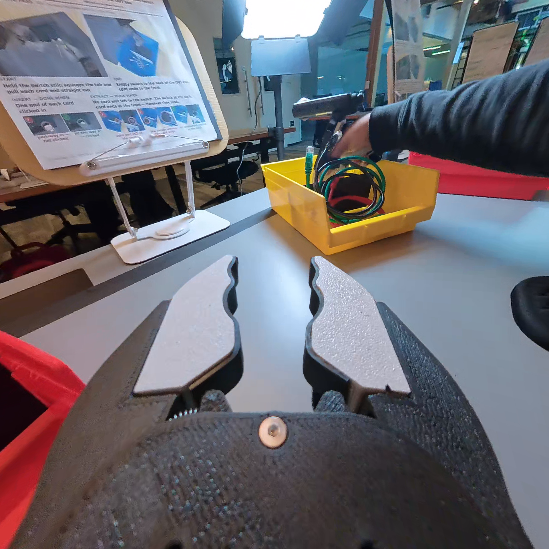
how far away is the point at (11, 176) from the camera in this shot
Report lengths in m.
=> 1.410 meters
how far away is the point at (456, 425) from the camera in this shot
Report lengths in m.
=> 0.055 meters
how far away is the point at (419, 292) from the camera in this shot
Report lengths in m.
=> 0.296 meters
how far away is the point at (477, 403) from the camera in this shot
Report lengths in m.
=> 0.187 meters
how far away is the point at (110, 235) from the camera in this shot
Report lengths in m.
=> 2.034 meters
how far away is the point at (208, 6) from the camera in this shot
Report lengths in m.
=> 3.796 meters
